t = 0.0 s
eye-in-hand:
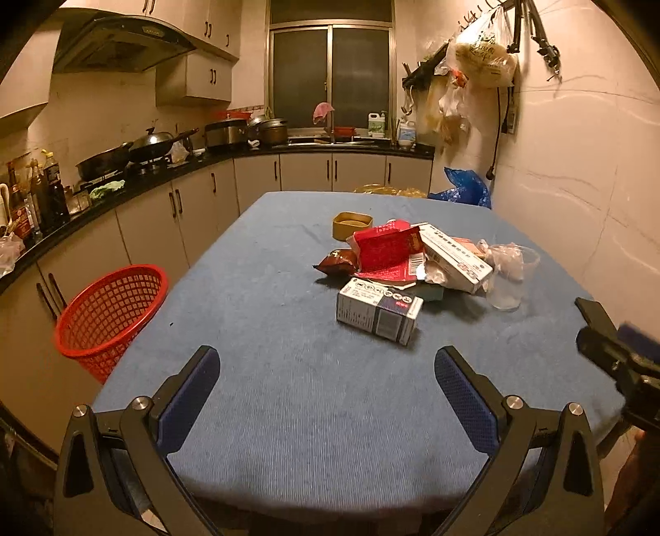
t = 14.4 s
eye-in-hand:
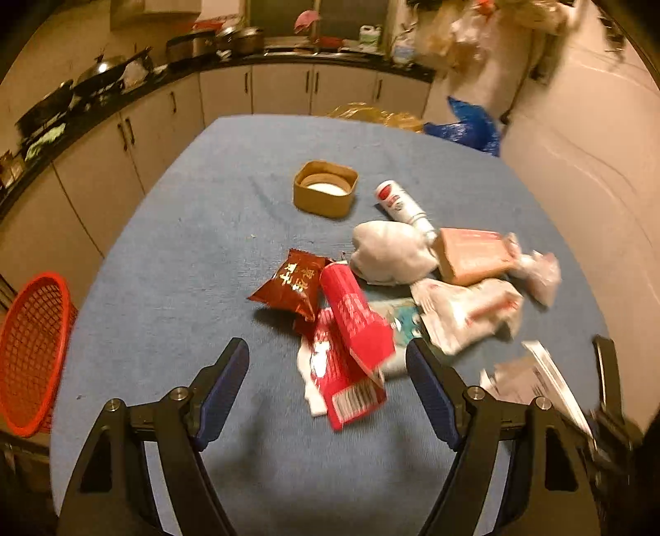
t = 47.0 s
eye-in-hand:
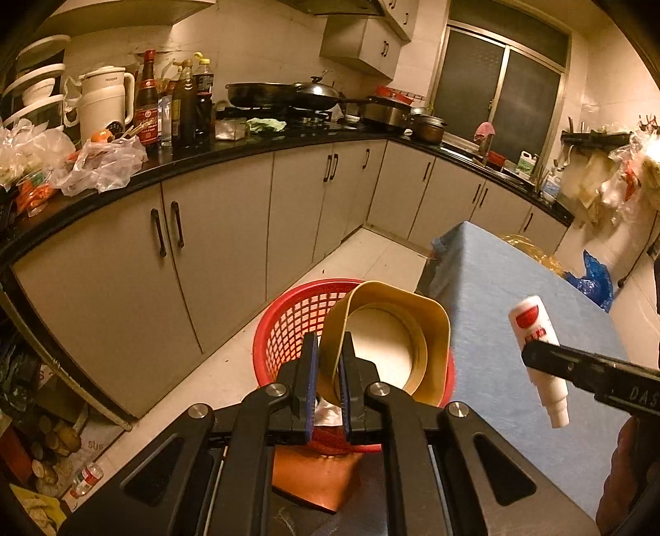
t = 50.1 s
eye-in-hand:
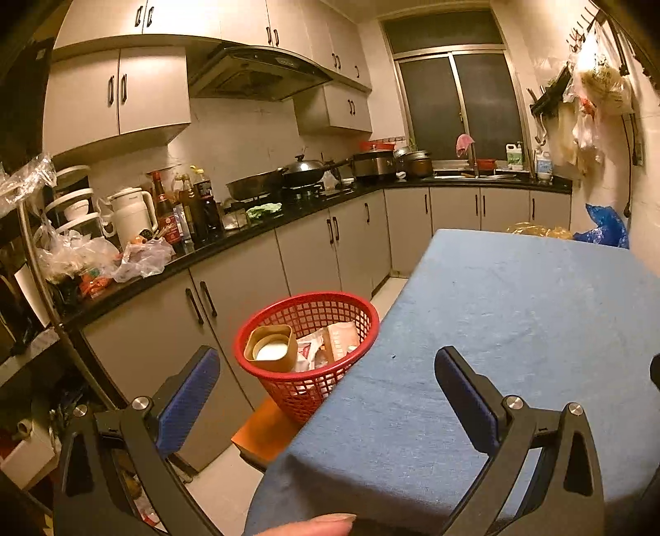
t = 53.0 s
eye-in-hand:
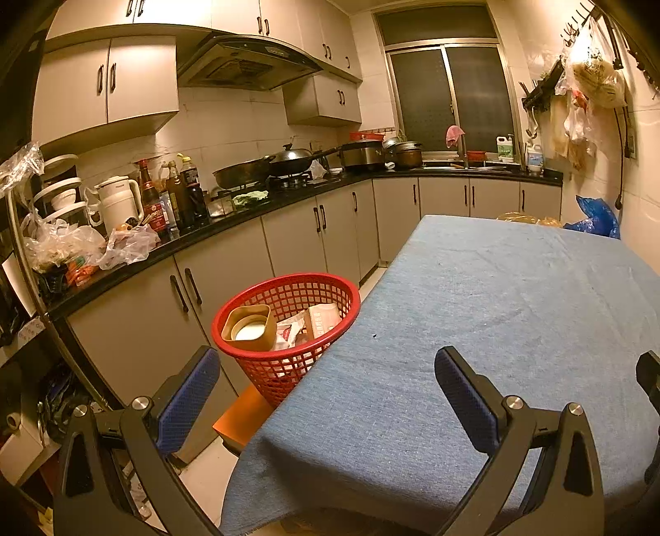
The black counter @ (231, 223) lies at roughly 825 mm from the camera.
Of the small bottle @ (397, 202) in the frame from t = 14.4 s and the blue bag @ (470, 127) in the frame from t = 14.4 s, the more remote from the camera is the blue bag.
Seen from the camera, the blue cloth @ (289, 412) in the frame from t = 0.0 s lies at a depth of 166 mm.
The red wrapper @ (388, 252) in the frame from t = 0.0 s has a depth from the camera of 289 mm.
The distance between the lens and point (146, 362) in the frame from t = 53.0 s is 588 mm.
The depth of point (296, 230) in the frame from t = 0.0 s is 455 mm.
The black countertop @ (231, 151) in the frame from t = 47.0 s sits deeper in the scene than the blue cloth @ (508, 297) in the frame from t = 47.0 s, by 196 mm.
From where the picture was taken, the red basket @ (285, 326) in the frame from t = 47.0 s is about 289 mm away.
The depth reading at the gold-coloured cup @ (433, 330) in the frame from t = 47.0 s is 132 mm.
